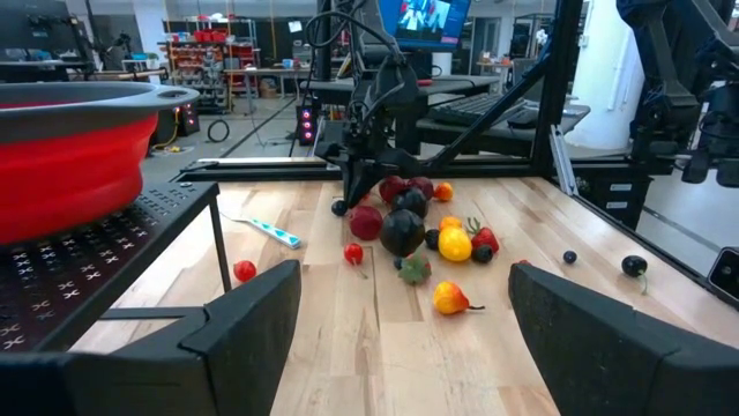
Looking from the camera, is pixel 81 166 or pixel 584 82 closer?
pixel 81 166

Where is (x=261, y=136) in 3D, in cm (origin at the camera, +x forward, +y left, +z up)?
(369.3, 110.0, 73.6)

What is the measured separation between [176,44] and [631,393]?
191.49 inches

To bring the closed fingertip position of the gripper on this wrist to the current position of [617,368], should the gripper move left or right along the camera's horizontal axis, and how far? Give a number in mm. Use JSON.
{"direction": "right", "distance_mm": 34}

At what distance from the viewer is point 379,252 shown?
0.482 metres

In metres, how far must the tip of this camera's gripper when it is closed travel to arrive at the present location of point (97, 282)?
0.171

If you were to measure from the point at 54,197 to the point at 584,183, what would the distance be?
829 mm

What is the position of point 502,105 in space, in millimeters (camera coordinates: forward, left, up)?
(715, -250, 203)

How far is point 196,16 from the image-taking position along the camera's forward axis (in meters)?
3.973

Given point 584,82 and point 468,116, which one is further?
point 584,82

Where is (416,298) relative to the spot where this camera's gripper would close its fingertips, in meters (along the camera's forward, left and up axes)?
(0.286, -0.036, -0.073)

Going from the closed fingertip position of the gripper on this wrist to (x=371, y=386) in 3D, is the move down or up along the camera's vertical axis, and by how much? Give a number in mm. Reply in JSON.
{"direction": "down", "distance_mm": 119}

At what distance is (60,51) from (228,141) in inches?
61.51

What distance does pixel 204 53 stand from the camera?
4096mm

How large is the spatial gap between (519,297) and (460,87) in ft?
3.675

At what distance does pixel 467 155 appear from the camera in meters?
0.833

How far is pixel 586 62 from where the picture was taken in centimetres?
357.0

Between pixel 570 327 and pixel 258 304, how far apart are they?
0.066 meters

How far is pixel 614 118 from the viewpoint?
3.692 metres

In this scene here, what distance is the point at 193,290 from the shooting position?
0.412 meters

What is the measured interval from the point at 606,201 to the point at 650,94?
225 mm

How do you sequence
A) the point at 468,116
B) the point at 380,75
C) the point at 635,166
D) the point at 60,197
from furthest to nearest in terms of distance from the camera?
the point at 468,116 > the point at 635,166 > the point at 380,75 > the point at 60,197

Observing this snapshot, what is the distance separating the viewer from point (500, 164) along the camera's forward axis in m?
0.771

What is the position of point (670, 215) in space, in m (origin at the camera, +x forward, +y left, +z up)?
(2.377, -1.912, -0.026)

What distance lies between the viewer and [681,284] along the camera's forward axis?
409 millimetres

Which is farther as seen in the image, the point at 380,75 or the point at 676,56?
the point at 676,56

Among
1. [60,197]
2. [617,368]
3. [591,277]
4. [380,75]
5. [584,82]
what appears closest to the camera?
[617,368]
